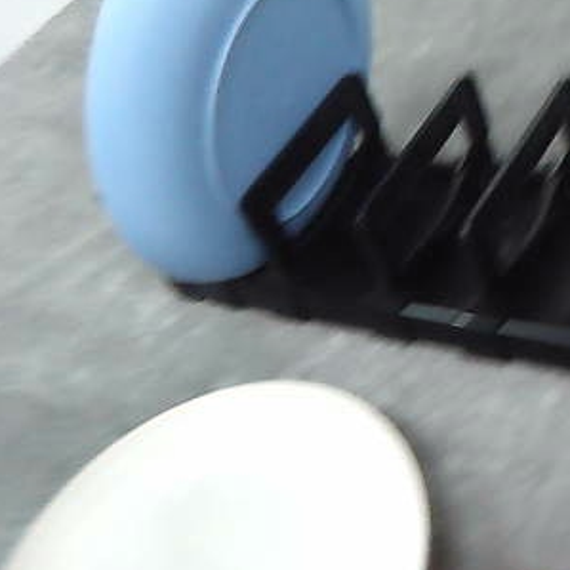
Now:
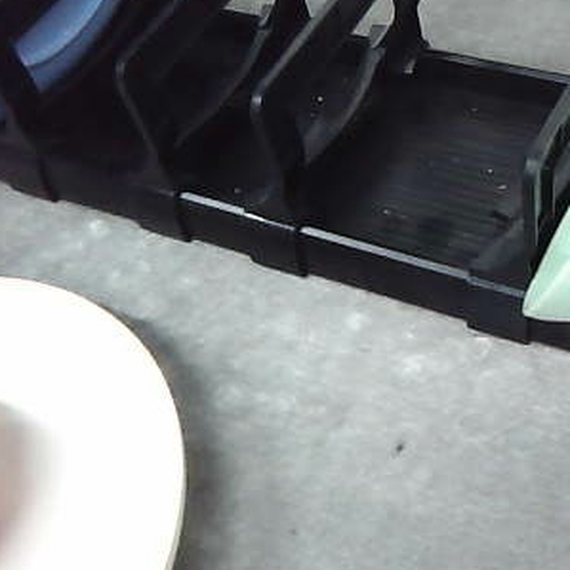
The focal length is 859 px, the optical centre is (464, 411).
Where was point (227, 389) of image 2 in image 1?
[451, 458]
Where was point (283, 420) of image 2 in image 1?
[498, 480]
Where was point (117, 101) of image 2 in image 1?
[349, 241]
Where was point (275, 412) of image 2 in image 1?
[491, 474]
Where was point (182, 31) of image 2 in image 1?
[406, 181]
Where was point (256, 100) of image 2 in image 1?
[463, 229]
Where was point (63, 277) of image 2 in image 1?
[315, 381]
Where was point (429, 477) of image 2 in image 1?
out of view
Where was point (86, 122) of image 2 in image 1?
[327, 260]
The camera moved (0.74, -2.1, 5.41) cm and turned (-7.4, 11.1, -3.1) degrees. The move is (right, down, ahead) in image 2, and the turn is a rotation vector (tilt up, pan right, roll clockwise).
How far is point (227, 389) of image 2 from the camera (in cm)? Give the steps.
Match in image 1: (451, 458)
Lens distortion: small
Corrected for the turn = (451, 458) rotated by (7.4, -11.1, 3.1) degrees = (282, 341)
Parallax in x = 282 - 227 = 55 px
Pixels from centre = 282 - 464 = -182 px
Depth = (focal length × move right - pixels from centre × move ahead) / parallax = (859 × 0.74 - (-182) × 5.41) / 55 = (635.66 - (-984.62)) / 55 = 1620.28 / 55 = 29.5 cm
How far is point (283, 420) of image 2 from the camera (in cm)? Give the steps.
Match in image 1: (498, 480)
Lens distortion: small
Corrected for the turn = (498, 480) rotated by (7.4, -11.1, 3.1) degrees = (330, 366)
Parallax in y = 366 - 420 = -54 px
Pixels from centre = 366 - 411 = -45 px
Depth = (focal length × move down - pixels from centre × move ahead) / parallax = (859 × (-2.1) - (-45) × 5.41) / (-54) = (-1803.9 - (-243.45)) / (-54) = -1560.45 / (-54) = 28.9 cm
